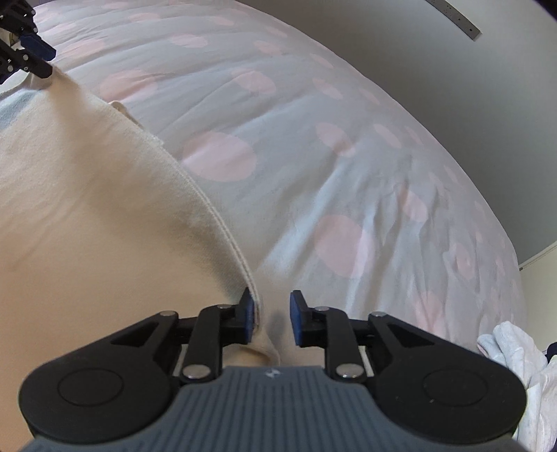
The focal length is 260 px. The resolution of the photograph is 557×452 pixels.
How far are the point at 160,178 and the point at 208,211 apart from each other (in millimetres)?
40

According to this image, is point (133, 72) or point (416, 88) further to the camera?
point (416, 88)

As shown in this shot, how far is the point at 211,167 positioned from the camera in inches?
9.03

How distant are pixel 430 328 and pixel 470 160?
93.5cm

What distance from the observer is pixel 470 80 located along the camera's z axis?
0.636 m

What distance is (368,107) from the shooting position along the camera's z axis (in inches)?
19.84

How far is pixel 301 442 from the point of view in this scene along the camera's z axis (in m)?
0.035

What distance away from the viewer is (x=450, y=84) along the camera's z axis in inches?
27.14

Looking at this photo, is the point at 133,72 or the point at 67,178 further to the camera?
the point at 133,72

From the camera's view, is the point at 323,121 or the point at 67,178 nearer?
the point at 67,178

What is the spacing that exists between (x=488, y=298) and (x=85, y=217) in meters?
0.601

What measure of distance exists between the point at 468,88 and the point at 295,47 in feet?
2.303

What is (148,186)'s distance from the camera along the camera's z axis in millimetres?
155

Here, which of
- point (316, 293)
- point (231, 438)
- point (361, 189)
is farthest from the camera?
point (361, 189)

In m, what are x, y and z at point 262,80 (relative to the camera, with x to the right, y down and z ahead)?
(-0.017, -0.239, 0.353)

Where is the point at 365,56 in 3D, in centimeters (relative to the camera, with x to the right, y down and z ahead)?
(34.3, -66.7, 76.8)

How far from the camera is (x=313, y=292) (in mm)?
209

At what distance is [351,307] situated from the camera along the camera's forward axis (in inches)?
8.51

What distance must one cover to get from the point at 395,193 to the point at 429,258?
0.106 m

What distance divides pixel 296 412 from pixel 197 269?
0.120m

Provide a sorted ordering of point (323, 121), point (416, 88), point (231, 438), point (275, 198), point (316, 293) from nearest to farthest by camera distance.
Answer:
point (231, 438), point (316, 293), point (275, 198), point (323, 121), point (416, 88)

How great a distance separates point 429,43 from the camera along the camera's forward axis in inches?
24.78

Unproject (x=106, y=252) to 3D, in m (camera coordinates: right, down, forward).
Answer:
(-0.101, 0.011, 0.133)
